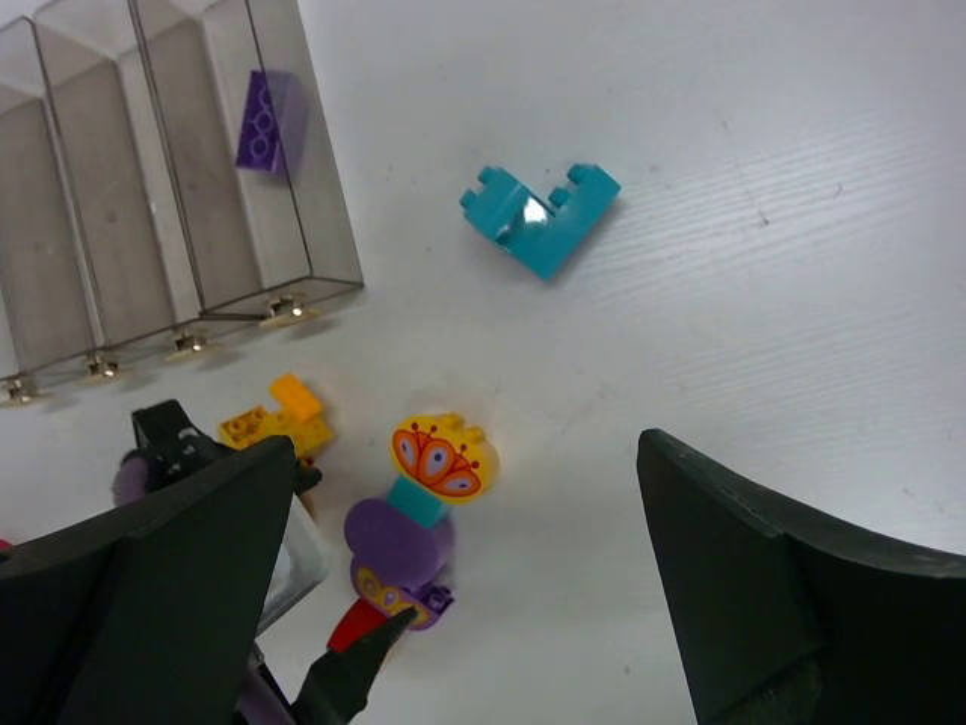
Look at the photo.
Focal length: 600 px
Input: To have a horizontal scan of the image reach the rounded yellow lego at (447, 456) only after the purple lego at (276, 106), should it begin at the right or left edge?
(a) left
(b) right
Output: (a)
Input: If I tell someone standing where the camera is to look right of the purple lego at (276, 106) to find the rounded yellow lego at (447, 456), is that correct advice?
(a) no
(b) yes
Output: (b)
